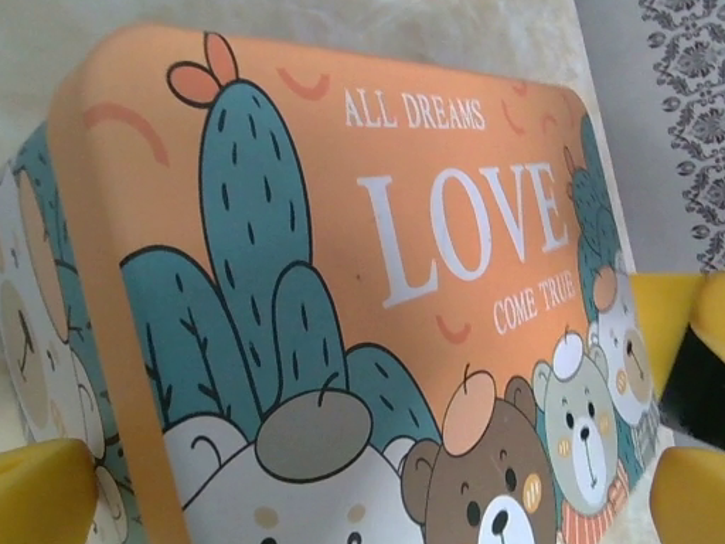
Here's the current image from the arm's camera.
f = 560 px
- What's the camera's distance to the lid near (394, 251)?
- Around 0.103 metres.
- What's the camera's distance to the spot at pixel (101, 136)?
- Around 0.069 metres.
- What's the camera's distance to the spot at pixel (456, 254)?
- Around 0.117 metres.
- What's the camera's distance to the spot at pixel (384, 85)?
- Around 0.110 metres.
- What's the camera's distance to the spot at pixel (451, 306)?
- Around 0.113 metres.
- What's the camera's distance to the spot at pixel (391, 537)?
- Around 0.091 metres.
- What depth does the camera see the spot at pixel (104, 121) at?
- I'd say 0.070 metres.
